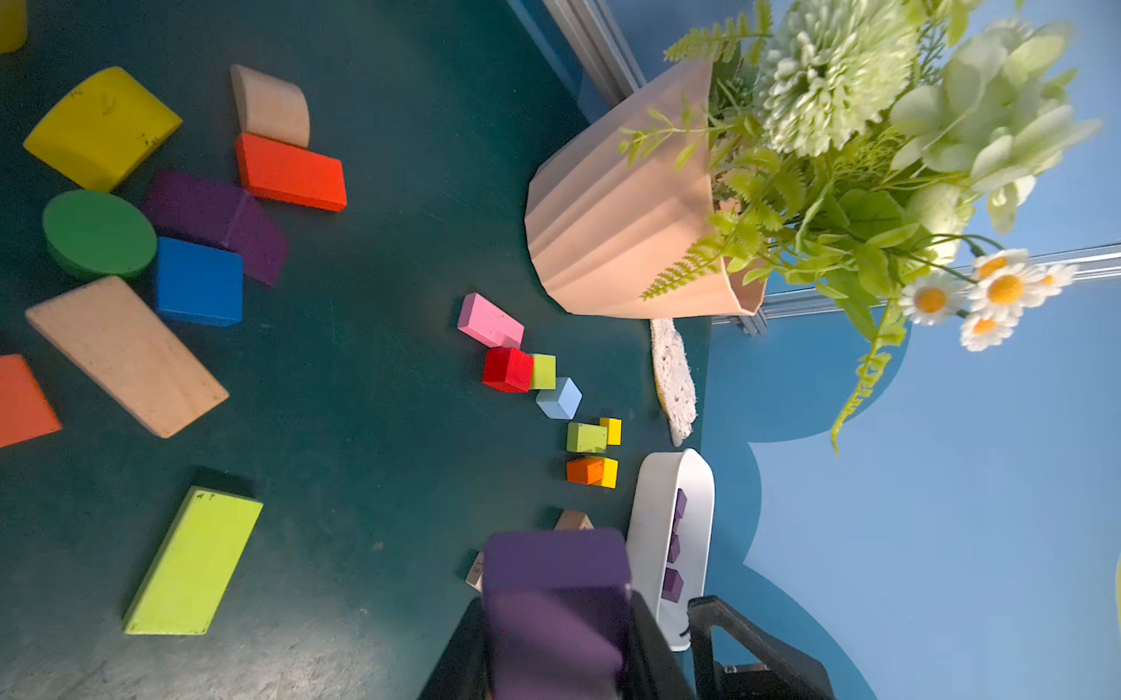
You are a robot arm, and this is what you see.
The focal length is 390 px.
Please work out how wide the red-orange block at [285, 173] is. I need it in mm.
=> 29 mm
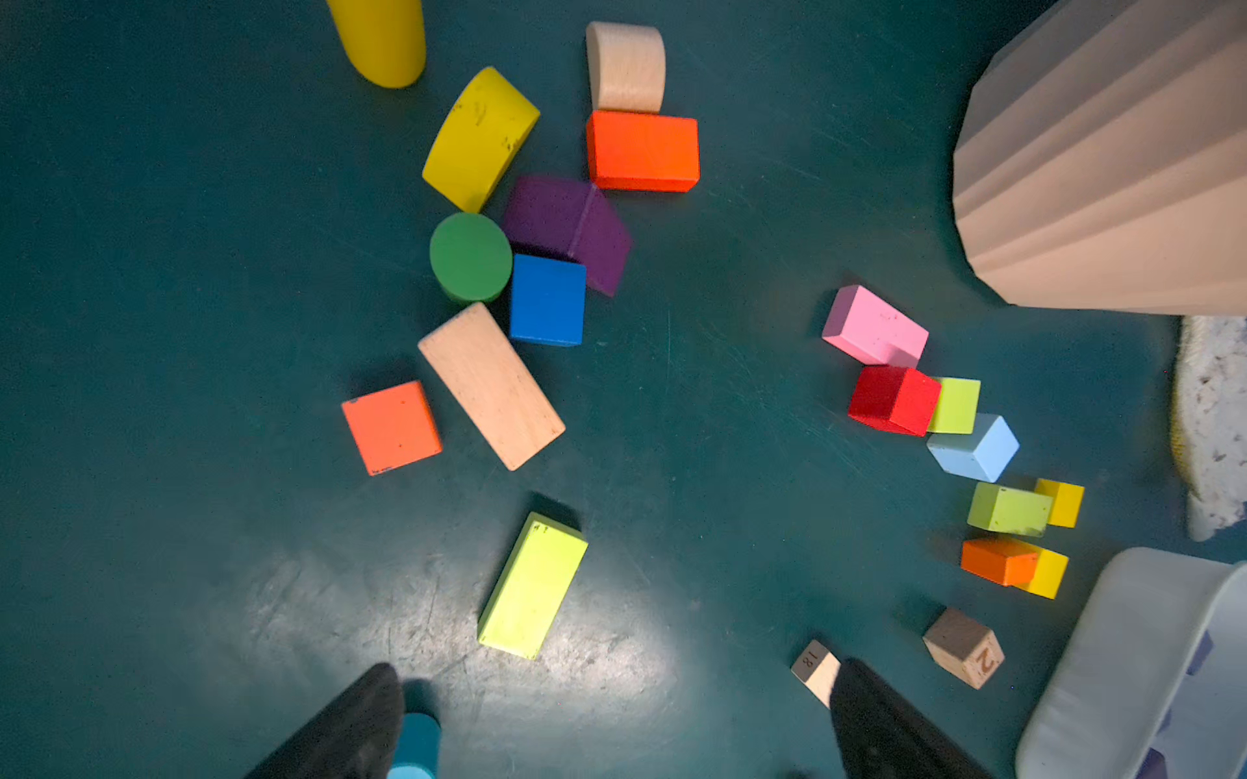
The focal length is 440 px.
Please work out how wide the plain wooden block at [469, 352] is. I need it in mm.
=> 28 mm
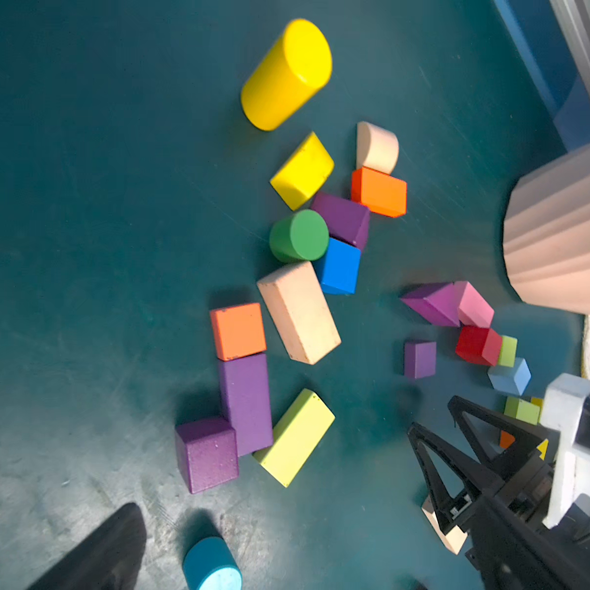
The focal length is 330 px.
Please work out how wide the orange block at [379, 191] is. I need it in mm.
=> 30 mm
